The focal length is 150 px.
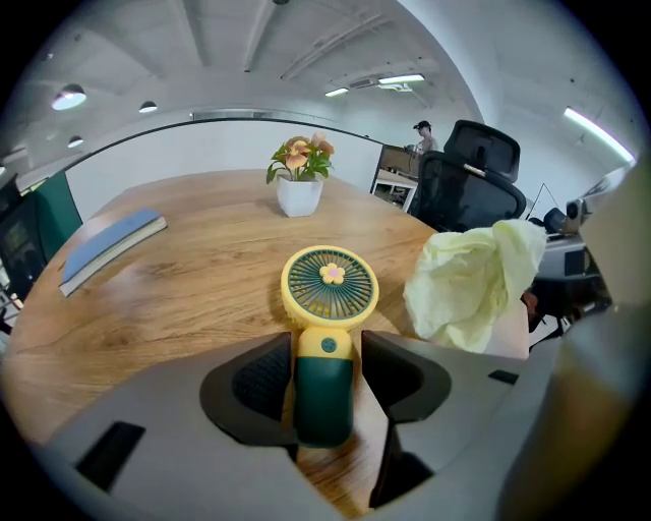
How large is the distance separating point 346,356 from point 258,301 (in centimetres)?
9.4

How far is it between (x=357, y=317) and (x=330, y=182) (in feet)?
1.966

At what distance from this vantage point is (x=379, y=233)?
0.973 feet

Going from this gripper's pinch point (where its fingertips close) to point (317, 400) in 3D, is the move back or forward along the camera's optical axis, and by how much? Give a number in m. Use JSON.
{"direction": "back", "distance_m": 0.040}

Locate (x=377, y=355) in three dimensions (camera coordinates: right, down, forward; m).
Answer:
(0.029, 0.053, 0.074)

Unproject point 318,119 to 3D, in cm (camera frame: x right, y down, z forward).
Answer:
(-22.3, -494.3, 435.1)

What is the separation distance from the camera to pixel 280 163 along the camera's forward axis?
228 mm

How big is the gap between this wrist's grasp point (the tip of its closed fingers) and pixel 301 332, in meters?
0.031

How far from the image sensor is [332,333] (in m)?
0.095

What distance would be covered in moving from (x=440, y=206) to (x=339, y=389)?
0.876 meters

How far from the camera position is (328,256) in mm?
124

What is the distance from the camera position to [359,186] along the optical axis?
1.028 m

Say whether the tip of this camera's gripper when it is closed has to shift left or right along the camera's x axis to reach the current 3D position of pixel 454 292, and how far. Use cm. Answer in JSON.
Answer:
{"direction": "right", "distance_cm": 10.0}

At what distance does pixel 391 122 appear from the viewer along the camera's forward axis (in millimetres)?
3328

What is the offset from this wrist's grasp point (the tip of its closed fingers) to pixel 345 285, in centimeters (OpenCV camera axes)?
(0.7, -3.4, 0.3)

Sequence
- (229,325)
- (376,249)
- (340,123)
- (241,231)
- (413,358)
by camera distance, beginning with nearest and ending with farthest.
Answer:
(413,358), (229,325), (241,231), (376,249), (340,123)

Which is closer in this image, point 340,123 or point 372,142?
point 372,142

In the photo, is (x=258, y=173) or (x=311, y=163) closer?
(x=311, y=163)

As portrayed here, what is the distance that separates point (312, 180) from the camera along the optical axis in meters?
0.251

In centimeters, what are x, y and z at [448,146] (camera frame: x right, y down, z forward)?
(56.0, -51.6, 49.5)

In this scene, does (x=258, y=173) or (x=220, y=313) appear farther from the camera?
(x=258, y=173)

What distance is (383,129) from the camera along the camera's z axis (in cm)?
357.0

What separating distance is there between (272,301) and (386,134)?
537.1cm

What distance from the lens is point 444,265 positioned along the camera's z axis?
110mm

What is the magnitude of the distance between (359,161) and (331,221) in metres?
0.836

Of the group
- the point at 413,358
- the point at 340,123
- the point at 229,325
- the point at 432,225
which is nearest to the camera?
the point at 413,358

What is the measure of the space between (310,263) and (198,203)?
13.53 inches
